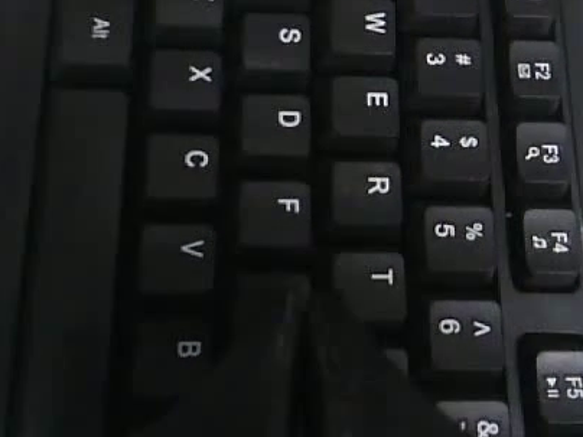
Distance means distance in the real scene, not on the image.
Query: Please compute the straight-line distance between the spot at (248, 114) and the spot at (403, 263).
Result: ~44 millimetres
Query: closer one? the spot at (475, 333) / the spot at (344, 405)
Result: the spot at (344, 405)
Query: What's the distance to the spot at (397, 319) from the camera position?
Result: ~139 millimetres
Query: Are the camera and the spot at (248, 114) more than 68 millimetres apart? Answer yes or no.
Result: yes
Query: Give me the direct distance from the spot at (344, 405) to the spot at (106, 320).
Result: ~69 millimetres
